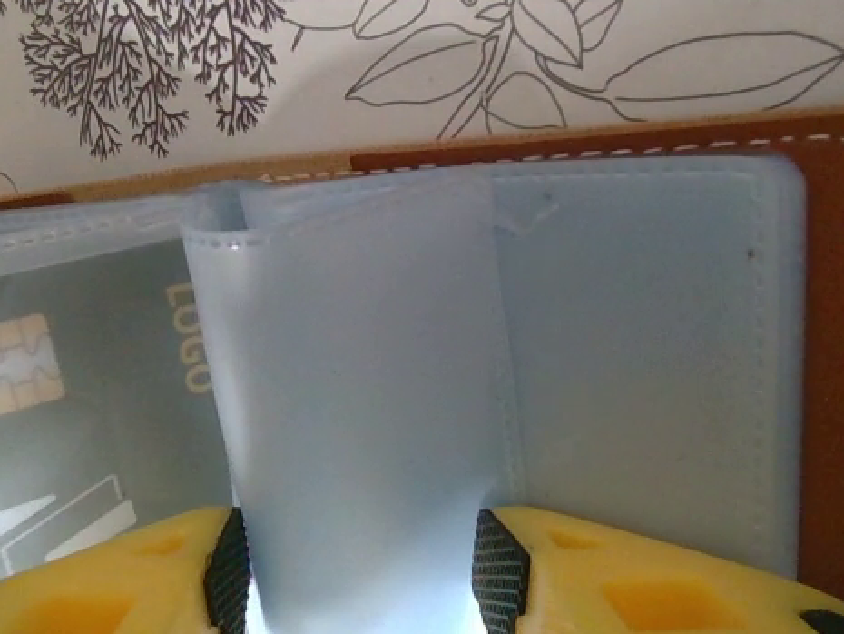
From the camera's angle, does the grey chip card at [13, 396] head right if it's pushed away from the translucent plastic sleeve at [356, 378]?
no
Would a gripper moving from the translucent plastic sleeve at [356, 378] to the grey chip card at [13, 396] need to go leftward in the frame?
yes
